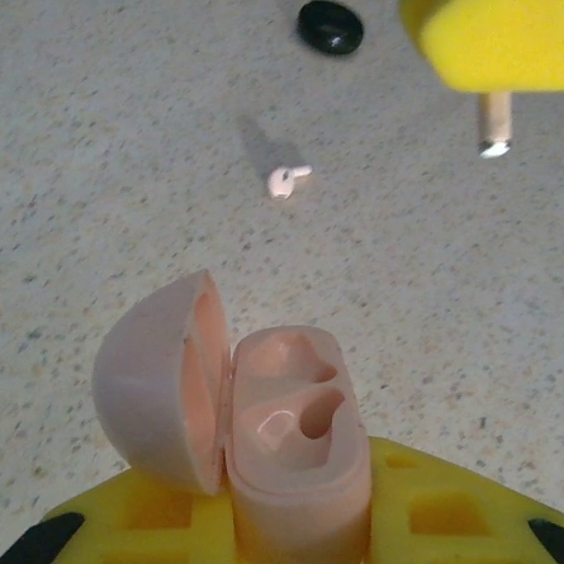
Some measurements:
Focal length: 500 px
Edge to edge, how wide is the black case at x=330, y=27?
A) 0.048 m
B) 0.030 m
A
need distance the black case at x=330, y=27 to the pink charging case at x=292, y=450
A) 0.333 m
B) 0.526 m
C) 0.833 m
A
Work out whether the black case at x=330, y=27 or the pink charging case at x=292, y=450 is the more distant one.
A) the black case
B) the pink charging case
A
